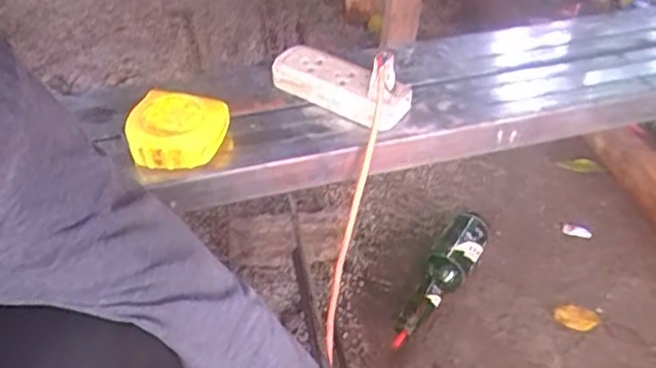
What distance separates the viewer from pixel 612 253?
1039 mm

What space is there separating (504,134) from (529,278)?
453 millimetres

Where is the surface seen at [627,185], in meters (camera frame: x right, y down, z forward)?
(0.520, 0.003, 1.117)

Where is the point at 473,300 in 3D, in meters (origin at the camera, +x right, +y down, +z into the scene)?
(0.221, 0.178, 0.977)

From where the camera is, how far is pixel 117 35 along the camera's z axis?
5.088 ft

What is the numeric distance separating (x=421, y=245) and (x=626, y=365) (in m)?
0.334

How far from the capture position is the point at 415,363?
874 millimetres

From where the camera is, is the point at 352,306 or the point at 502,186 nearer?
the point at 352,306

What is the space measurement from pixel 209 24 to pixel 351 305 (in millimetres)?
954

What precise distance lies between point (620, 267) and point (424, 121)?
568 mm

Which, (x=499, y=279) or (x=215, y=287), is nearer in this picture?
(x=215, y=287)

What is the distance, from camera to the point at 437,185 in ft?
3.817

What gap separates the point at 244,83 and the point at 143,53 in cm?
87.5

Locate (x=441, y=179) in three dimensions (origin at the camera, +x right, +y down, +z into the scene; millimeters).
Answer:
(206, -8, 1168)

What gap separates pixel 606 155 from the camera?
3.833ft

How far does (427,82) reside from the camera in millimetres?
692

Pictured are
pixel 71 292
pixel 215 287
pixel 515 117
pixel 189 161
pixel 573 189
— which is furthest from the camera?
pixel 573 189

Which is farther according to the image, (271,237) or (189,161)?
(271,237)

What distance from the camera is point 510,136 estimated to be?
0.652 meters

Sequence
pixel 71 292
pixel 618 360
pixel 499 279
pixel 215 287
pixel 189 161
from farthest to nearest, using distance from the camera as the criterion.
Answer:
1. pixel 499 279
2. pixel 618 360
3. pixel 189 161
4. pixel 215 287
5. pixel 71 292

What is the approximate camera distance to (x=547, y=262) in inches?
41.24

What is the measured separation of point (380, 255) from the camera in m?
1.028

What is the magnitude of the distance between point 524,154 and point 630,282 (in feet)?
0.959
